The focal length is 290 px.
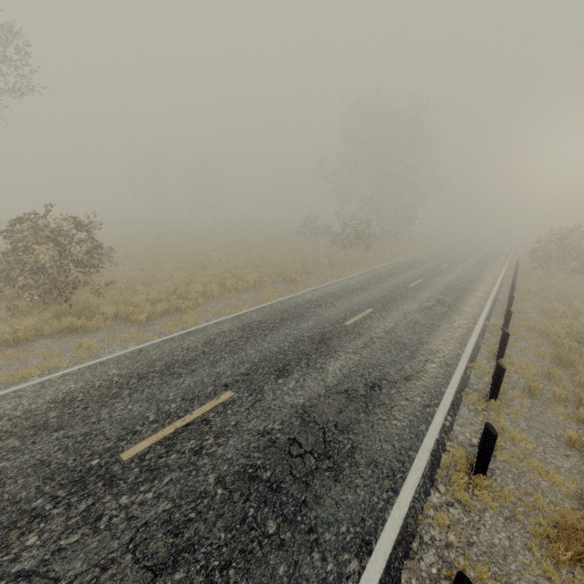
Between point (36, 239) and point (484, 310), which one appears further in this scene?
point (484, 310)

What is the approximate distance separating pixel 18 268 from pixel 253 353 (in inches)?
382

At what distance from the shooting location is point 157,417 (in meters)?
5.42

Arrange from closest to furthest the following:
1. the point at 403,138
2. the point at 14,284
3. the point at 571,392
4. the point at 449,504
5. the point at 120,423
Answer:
the point at 449,504, the point at 120,423, the point at 571,392, the point at 14,284, the point at 403,138

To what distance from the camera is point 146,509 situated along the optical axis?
3.82m

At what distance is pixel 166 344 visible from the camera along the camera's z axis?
834cm

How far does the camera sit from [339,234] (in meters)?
29.8

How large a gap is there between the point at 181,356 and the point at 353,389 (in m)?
4.46

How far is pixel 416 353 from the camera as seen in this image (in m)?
8.52

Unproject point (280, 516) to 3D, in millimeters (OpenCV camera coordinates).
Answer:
(-151, 2982, 3871)

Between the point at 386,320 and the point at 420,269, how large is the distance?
38.0ft

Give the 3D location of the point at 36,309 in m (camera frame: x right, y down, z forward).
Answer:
(-8.51, 0.59, 9.70)

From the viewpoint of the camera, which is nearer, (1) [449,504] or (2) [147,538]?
(2) [147,538]

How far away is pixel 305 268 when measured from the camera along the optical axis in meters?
18.7

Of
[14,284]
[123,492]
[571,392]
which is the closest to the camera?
[123,492]

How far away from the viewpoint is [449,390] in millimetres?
6965

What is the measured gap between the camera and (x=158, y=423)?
5.27 meters

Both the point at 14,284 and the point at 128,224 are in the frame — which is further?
the point at 128,224

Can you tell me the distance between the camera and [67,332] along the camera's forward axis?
916cm

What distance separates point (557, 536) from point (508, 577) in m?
1.05
